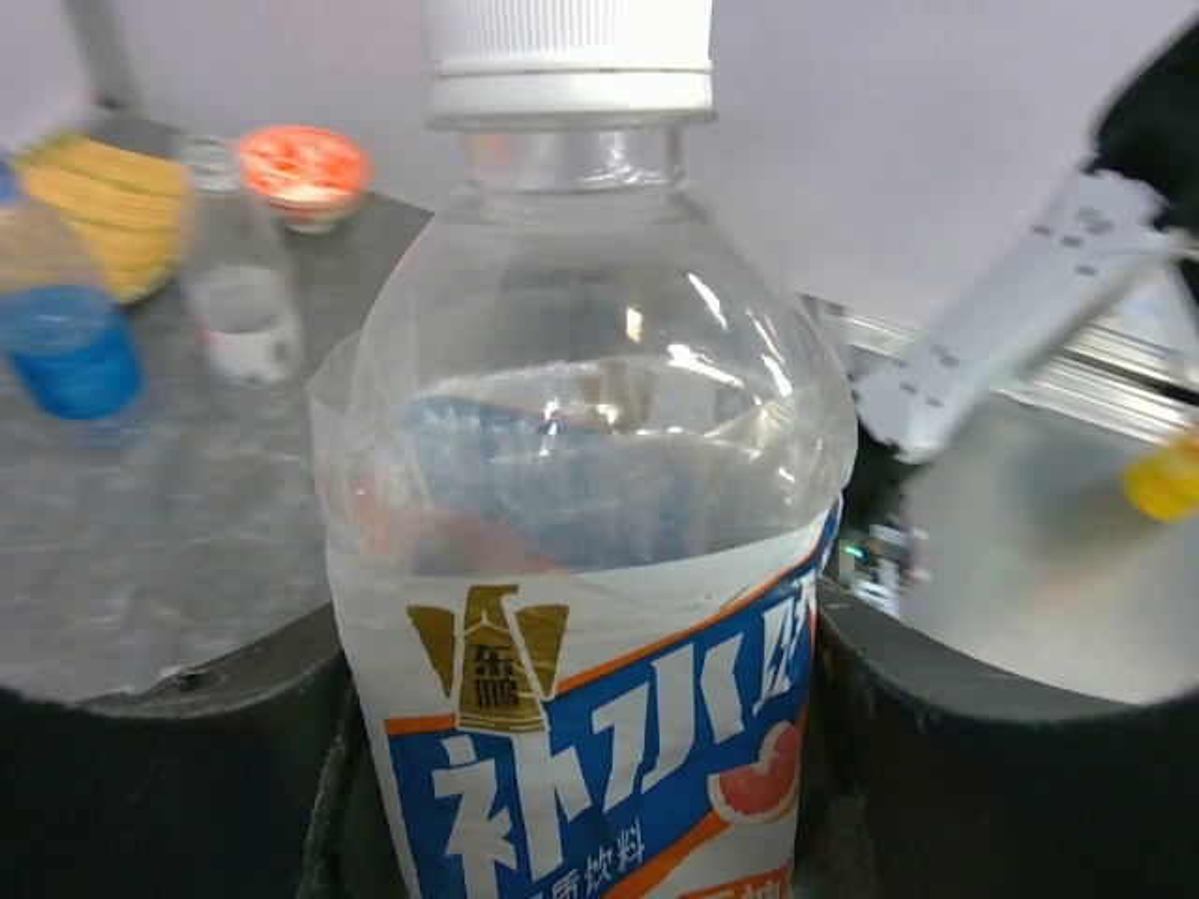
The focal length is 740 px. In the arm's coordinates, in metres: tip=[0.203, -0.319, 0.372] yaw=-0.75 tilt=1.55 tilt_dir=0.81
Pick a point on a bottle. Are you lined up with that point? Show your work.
Bottle: at (64, 332)
Where the gripper would land if it went straight down: (489, 857)
Offset right in the image ≈ -0.282 m
Offset up in the image ≈ 0.244 m
Image right, in the arm's axes = (cos(yaw), sin(yaw)) = (cos(-0.75), sin(-0.75)) = (0.732, -0.682)
Image up, in the arm's axes = (-sin(yaw), cos(yaw)) = (0.682, 0.732)
Move = offset right · image right + offset up · image up = -0.282 · (0.732, -0.682) + 0.244 · (0.682, 0.732) = (-0.040, 0.371) m
New position = tip + move = (0.203, -0.319) + (-0.040, 0.371) = (0.163, 0.052) m
Distance to move = √((-0.040)² + 0.371²) = 0.373 m
Lined up (within 0.02 m)? 0.373 ≥ 0.02, so no
